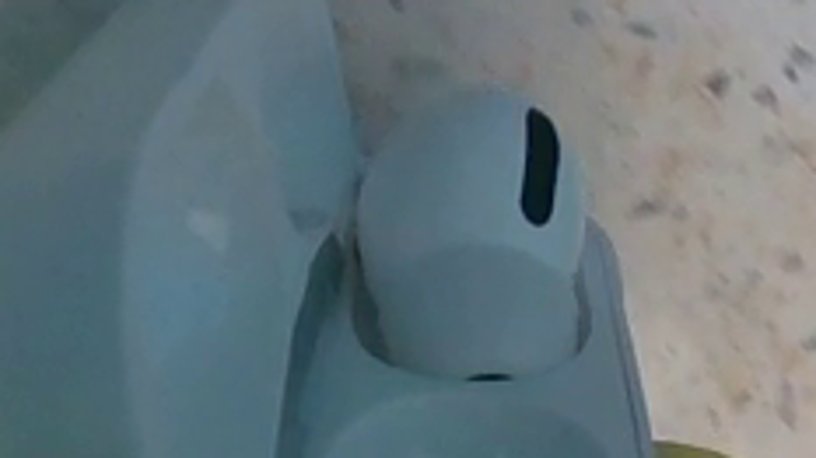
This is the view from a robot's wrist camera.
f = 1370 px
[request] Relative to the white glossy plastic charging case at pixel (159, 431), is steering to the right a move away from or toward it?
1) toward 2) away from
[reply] 2
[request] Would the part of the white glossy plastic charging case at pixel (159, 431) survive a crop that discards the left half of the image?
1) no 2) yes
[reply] 1
